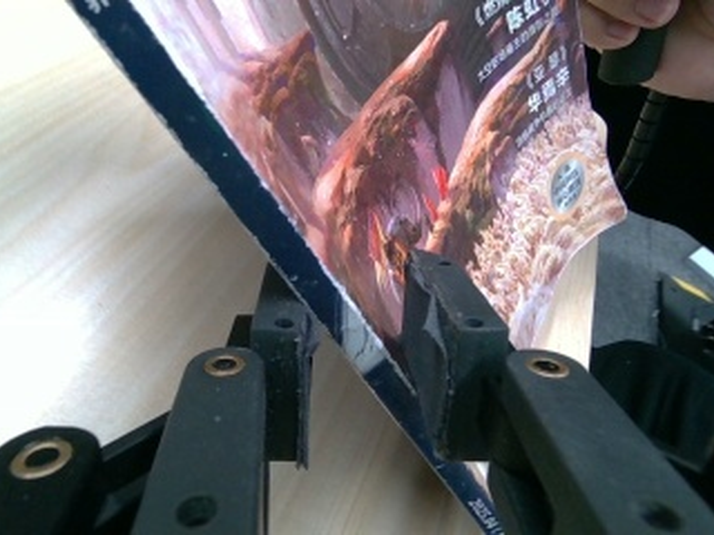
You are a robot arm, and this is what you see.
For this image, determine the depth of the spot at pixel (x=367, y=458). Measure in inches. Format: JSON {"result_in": 7.0}
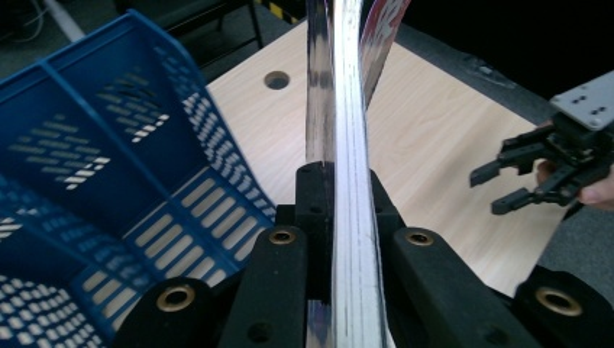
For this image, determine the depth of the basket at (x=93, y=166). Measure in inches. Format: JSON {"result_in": 13.5}
